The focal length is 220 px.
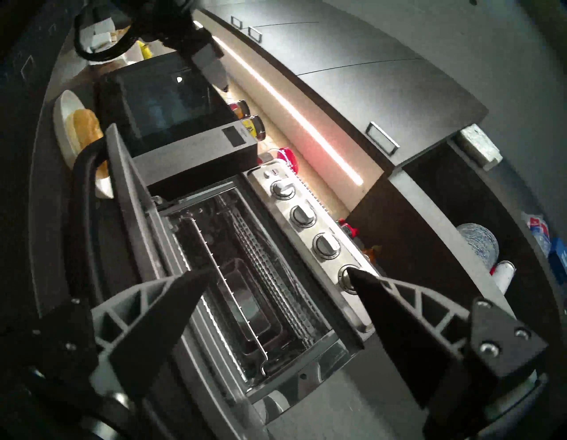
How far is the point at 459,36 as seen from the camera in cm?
114.0

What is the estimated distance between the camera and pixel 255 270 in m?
0.370

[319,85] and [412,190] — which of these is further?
[319,85]

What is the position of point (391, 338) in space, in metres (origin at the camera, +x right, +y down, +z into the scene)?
(0.042, 0.046, 0.075)

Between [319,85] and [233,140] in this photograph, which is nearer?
[233,140]

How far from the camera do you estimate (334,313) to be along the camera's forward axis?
33.3 centimetres

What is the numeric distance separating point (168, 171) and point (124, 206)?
0.241m

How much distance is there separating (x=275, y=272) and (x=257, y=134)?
578mm

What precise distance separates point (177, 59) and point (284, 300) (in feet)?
2.399

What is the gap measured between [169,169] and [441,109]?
0.956m

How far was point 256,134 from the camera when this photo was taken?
0.778 m

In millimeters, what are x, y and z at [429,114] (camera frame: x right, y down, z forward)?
(535, -363, 697)

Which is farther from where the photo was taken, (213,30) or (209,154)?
(213,30)

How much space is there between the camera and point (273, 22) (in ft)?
3.054

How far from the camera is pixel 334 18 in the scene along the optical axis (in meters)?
1.096

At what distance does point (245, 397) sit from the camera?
0.249m

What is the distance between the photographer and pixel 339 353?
30.5cm
